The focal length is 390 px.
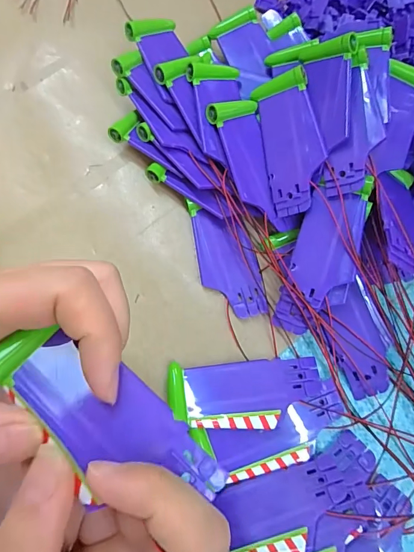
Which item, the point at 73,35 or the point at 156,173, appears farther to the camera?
the point at 73,35

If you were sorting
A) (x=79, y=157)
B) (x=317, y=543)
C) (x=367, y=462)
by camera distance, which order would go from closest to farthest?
(x=317, y=543), (x=367, y=462), (x=79, y=157)

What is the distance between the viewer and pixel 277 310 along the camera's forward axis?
0.24 meters

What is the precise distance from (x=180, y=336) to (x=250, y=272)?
0.201ft

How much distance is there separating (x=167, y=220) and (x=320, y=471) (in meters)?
0.18

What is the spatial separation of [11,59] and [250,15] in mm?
191

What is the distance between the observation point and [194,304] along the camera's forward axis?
0.26 metres

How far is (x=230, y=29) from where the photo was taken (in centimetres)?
27.9

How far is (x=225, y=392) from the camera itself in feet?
0.76

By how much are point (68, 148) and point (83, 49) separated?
0.09 m

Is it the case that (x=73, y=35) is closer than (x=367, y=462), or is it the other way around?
(x=367, y=462)

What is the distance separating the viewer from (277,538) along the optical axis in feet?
0.66

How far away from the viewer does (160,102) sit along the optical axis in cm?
25.5

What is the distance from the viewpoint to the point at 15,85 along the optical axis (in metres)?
0.30

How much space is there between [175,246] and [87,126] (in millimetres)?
118

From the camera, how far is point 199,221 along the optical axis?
10.31 inches

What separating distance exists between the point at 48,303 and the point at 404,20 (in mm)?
293

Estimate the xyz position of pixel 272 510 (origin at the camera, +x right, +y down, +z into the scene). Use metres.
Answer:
(0.034, 0.122, 0.211)

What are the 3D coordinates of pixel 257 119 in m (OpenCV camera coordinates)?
(0.034, -0.105, 0.254)

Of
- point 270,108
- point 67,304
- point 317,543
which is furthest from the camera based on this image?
point 270,108

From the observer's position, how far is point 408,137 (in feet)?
0.78

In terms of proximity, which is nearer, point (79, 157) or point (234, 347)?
point (234, 347)

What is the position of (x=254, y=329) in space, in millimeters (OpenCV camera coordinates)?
(31, 34, 251)
